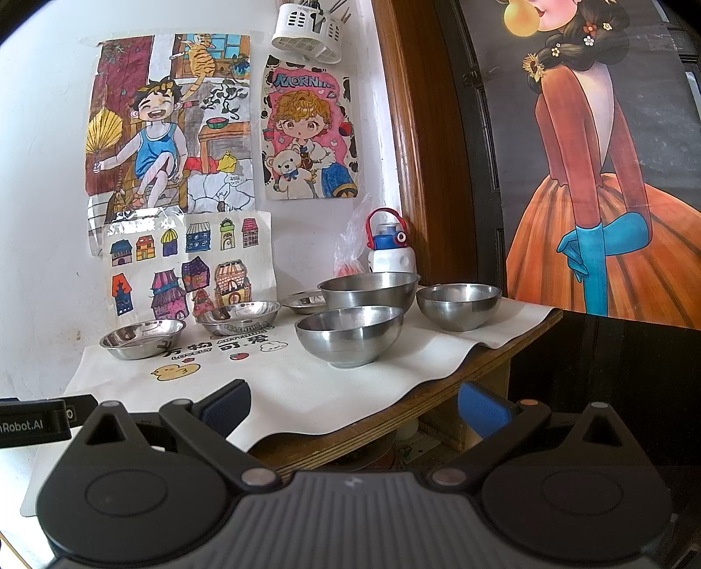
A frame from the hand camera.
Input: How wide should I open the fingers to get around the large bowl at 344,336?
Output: 11.1 cm.
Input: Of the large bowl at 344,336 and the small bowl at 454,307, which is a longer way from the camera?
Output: The small bowl.
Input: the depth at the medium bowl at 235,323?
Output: 52.4 cm.
